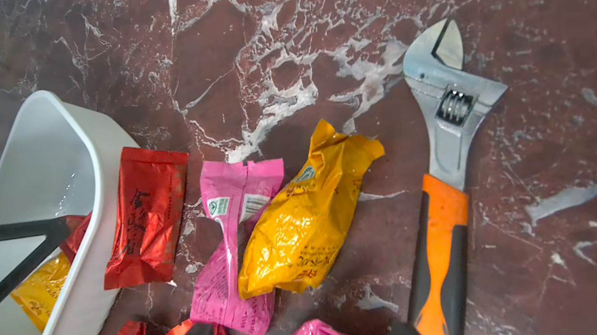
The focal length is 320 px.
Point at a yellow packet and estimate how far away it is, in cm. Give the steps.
Pixel: (305, 221)
Opposite edges: (275, 287), (344, 134)
Size in the image = sqrt((344 - 275)**2 + (287 - 134)**2) = 168 px
Real size ~ 8.8 cm
Distance = focal length * real size / size in the image = 320 * 8.8 / 168 = 16.8 cm
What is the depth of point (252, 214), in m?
0.190
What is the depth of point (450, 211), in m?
0.170
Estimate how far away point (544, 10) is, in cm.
16.9
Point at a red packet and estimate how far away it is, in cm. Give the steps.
Pixel: (153, 171)
Opposite edges: (117, 217), (179, 225)
Size in the image = sqrt((179 - 117)**2 + (225 - 217)**2) = 63 px
Real size ~ 4.9 cm
Distance = focal length * real size / size in the image = 320 * 4.9 / 63 = 24.9 cm
